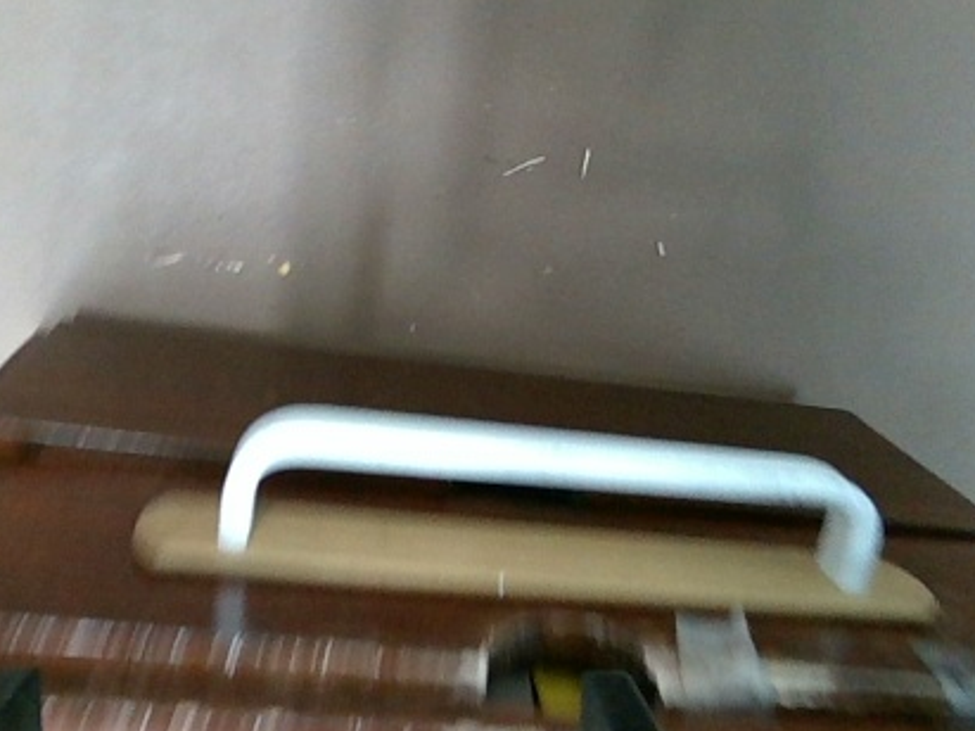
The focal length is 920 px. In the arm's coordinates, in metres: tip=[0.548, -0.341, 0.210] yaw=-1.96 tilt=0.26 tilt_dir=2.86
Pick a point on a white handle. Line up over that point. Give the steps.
White handle: at (323, 437)
Going straight down, the gripper lands at: (318, 532)
Error right in the image ≈ 0.002 m
Error up in the image ≈ 0.022 m
Image right, in the arm's axes = (cos(yaw), sin(yaw)) = (cos(-1.96), sin(-1.96)) = (-0.379, -0.925)
Image up, in the arm's axes = (-sin(yaw), cos(yaw)) = (0.925, -0.379)
Move = error right × image right + error up × image up = 0.002 × (-0.379, -0.925) + 0.022 × (0.925, -0.379) = (0.020, -0.010) m
New position = tip + move = (0.548, -0.341) + (0.020, -0.010) = (0.568, -0.351) m
Length of the move = √(0.020² + (-0.010)²) = 0.022 m
Lined up already (within 0.02 m)? 0.022 ≥ 0.02, so no
